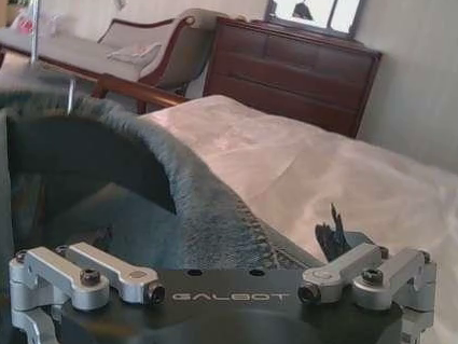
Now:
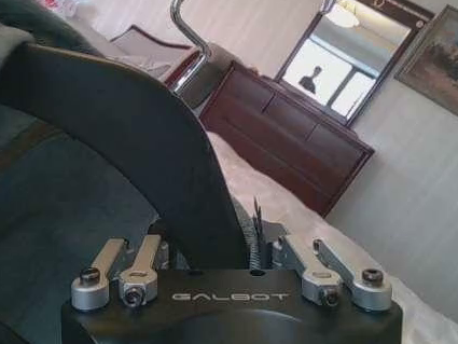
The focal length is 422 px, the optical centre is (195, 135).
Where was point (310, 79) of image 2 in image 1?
[303, 4]
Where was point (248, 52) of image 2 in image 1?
[230, 2]
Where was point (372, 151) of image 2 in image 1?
[380, 54]
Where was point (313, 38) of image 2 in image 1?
out of view
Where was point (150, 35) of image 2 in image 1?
[132, 22]
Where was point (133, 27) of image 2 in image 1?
[114, 21]
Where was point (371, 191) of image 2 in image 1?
[394, 92]
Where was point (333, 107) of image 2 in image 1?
[332, 24]
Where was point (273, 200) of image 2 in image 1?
[291, 136]
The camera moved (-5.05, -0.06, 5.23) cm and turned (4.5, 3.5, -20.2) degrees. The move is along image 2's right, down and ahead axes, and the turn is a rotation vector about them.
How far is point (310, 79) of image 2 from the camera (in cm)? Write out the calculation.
Match in image 1: (303, 4)
Lens distortion: small
With the camera's turn undone = (303, 4) rotated by (-4.5, -3.5, 20.2) degrees = (306, 80)
Shift in x = 306 - 310 = -4 px, too small to triangulate
Depth by eye ~ 317.6 cm
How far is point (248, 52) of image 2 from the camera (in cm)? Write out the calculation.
Match in image 1: (230, 2)
Lens distortion: small
With the camera's turn undone = (230, 2) rotated by (-4.5, -3.5, 20.2) degrees = (241, 53)
Shift in x = 241 - 248 = -7 px, too small to triangulate
Depth by eye ~ 338.0 cm
